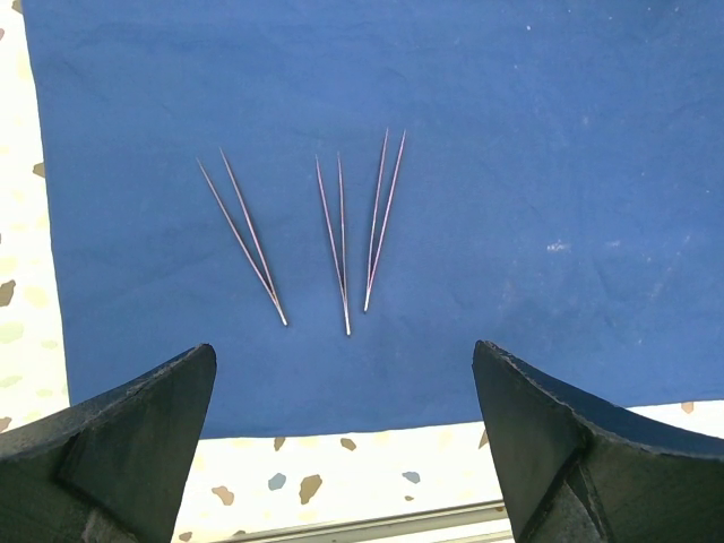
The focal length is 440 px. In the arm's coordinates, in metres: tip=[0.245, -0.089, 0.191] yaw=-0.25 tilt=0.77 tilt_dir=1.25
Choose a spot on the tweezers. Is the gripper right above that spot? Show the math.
Tweezers: at (267, 282)
Going straight down, the gripper lands at: (337, 291)
Error right in the picture ≈ -0.050 m
Error up in the picture ≈ 0.007 m
Picture right, in the arm's axes = (cos(yaw), sin(yaw)) = (cos(-0.25), sin(-0.25)) = (0.969, -0.247)
Picture up, in the arm's axes = (-sin(yaw), cos(yaw)) = (0.247, 0.969)
Move = error right · picture right + error up · picture up = -0.050 · (0.969, -0.247) + 0.007 · (0.247, 0.969) = (-0.047, 0.019) m
Goal = tip + move = (0.245, -0.089) + (-0.047, 0.019) = (0.198, -0.070) m
Length of the move = √((-0.047)² + 0.019²) = 0.051 m
Lined up (within 0.02 m)? 0.051 ≥ 0.02, so no
